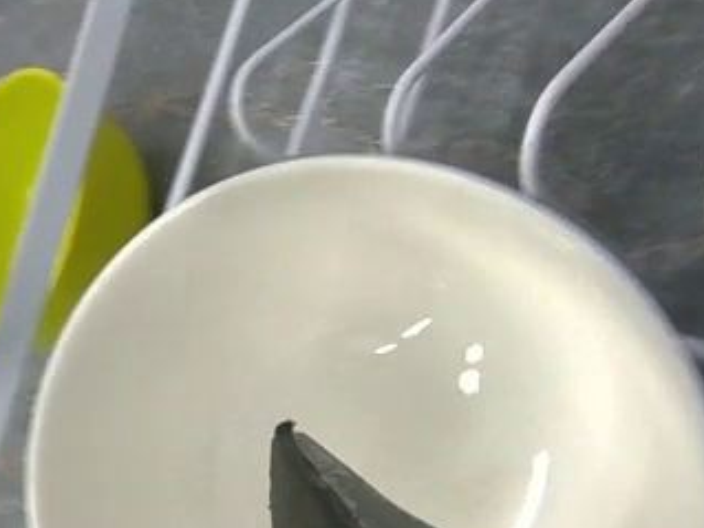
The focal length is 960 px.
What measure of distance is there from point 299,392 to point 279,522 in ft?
0.17

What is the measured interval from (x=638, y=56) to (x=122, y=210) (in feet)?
0.55

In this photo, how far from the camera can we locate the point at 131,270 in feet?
0.59

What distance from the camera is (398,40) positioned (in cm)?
30.6

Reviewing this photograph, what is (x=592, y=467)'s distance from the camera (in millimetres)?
176

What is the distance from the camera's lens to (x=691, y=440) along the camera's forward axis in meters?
0.16

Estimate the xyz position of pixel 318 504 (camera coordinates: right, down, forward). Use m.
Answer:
(-0.004, 0.029, 0.115)

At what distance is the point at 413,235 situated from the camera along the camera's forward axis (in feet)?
0.58

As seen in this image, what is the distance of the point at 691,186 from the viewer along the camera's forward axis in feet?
0.79

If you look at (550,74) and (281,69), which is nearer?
(550,74)

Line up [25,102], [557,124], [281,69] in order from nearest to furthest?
[557,124]
[281,69]
[25,102]

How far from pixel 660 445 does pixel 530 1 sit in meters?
0.15

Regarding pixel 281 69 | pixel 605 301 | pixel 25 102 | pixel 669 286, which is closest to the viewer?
pixel 605 301

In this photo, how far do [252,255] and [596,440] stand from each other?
6.8 centimetres

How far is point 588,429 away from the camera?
0.579ft

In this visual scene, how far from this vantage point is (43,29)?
45.8 cm

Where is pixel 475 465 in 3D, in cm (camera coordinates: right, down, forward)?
(2.3, 3.9, 19.0)

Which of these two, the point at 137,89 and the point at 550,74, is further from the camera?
the point at 137,89

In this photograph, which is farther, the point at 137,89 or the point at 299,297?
the point at 137,89

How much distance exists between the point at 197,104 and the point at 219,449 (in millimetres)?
200

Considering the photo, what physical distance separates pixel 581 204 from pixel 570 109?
2.6 cm

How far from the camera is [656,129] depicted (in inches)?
9.77

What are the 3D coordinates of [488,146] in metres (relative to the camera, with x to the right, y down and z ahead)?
(0.035, -0.031, 0.276)
